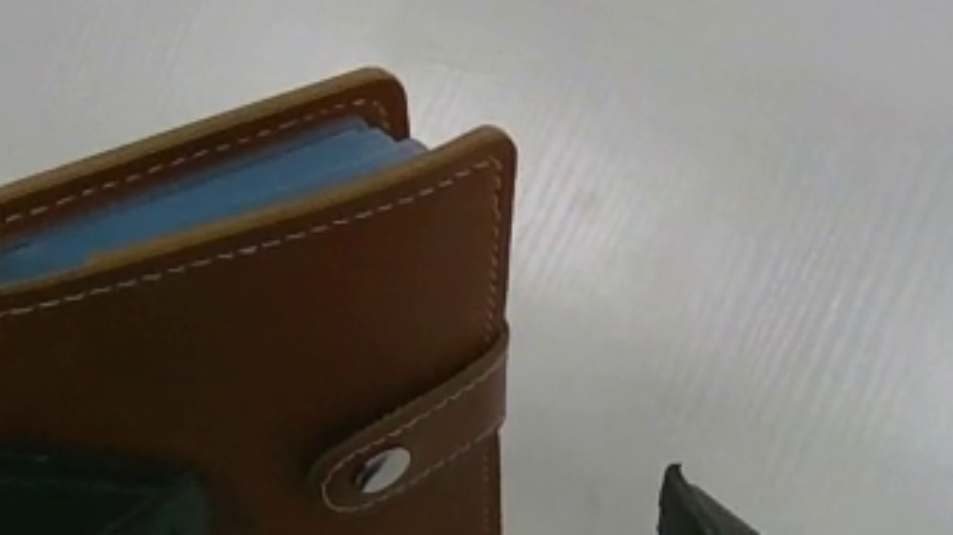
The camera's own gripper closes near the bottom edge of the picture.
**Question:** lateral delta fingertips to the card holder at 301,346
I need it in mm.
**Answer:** 17 mm to the left

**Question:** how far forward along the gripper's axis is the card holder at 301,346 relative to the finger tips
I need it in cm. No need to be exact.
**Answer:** roughly 2 cm

